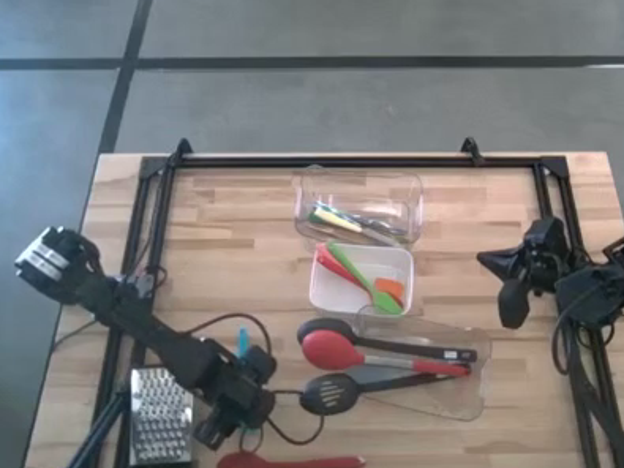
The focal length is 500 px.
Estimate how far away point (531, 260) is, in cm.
65.2
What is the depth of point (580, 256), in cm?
67.6
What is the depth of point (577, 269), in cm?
66.2
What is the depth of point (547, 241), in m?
0.649
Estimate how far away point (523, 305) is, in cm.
66.9
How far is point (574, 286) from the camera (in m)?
0.591
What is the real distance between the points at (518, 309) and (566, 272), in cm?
8.0
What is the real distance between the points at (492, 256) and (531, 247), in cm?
10.2
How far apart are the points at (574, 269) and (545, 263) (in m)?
0.051
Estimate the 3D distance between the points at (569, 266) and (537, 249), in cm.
6.2
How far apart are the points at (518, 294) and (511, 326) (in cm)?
5.0
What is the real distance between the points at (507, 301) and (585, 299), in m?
0.097
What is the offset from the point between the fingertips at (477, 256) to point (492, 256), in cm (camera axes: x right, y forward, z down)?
1.5, -2.3, -0.1
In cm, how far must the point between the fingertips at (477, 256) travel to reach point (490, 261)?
3.1
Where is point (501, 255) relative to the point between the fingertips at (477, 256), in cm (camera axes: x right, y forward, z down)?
2.8, -2.6, -0.4
